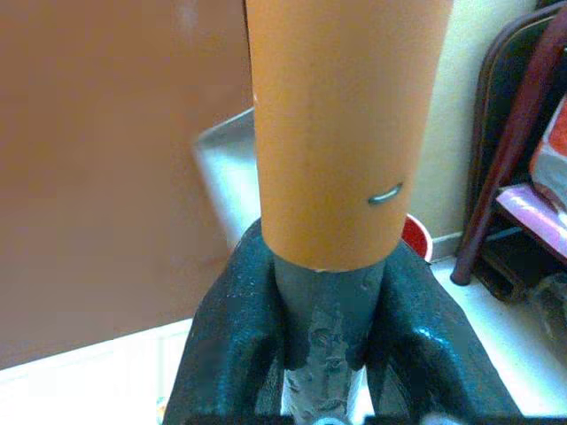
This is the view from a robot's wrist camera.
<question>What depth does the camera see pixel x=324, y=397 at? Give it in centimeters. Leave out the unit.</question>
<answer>8.1</answer>
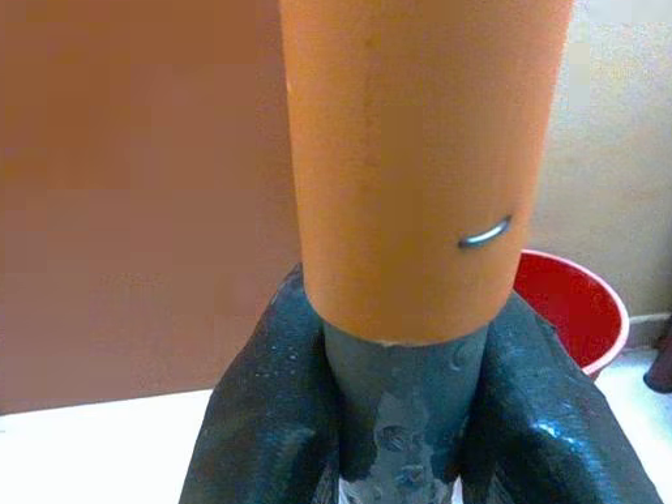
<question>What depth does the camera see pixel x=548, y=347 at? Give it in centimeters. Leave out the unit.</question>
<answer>6.7</answer>
